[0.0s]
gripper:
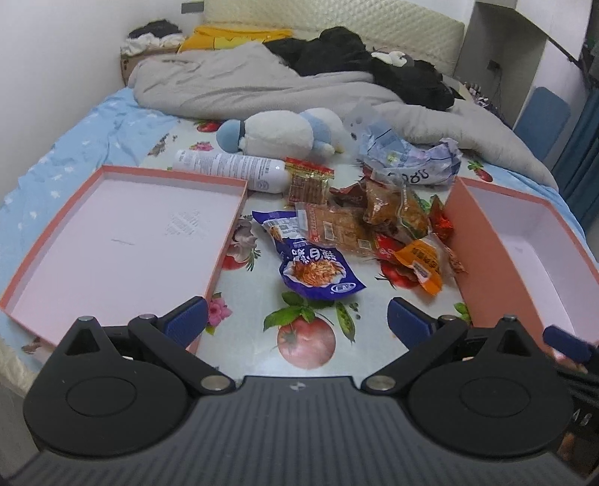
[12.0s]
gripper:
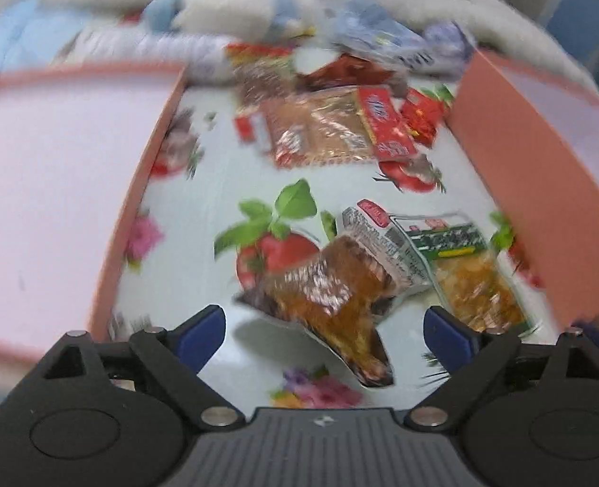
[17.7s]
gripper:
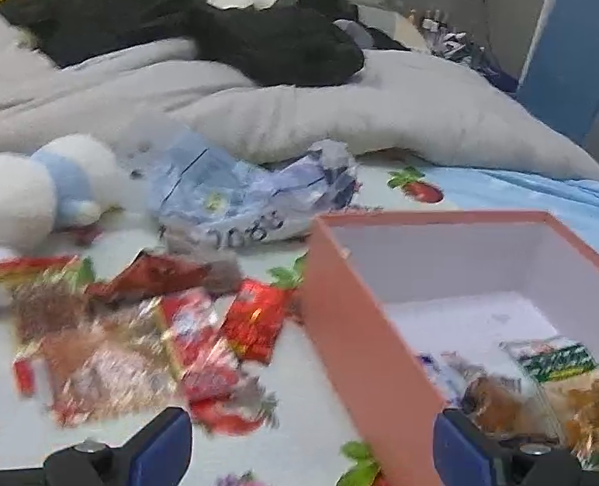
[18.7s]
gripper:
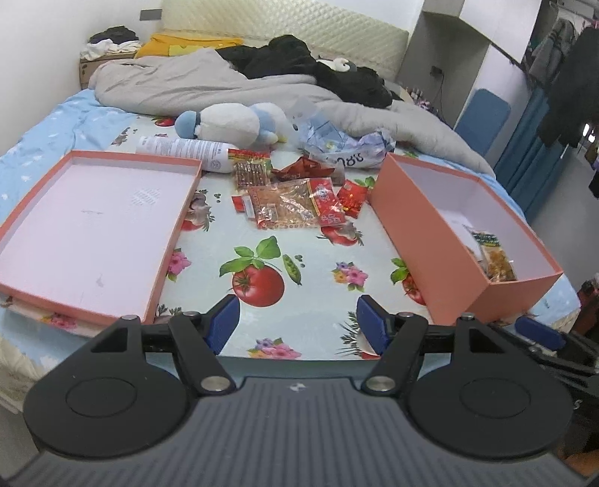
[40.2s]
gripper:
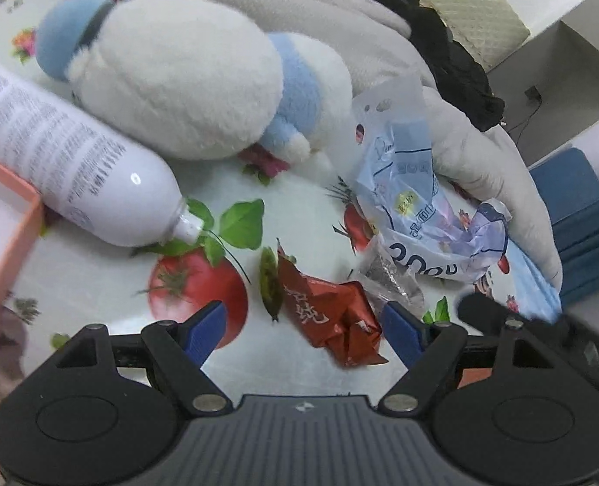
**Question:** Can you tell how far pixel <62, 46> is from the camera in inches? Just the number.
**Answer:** 4.9

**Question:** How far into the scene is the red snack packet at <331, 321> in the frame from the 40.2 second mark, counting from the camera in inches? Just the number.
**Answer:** 8.6

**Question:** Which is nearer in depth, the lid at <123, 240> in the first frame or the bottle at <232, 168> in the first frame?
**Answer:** lid

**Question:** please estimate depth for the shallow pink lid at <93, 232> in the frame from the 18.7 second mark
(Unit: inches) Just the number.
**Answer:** 13.4

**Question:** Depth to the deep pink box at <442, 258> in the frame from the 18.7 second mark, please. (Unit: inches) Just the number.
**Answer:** 14.6

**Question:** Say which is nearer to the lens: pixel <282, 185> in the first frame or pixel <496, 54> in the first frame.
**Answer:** pixel <282, 185> in the first frame

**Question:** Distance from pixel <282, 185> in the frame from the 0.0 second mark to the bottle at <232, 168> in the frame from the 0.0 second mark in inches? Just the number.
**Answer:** 3.5

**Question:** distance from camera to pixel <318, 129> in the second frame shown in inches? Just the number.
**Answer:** 14.4

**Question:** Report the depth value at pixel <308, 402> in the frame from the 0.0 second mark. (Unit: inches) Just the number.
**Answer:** 2.1

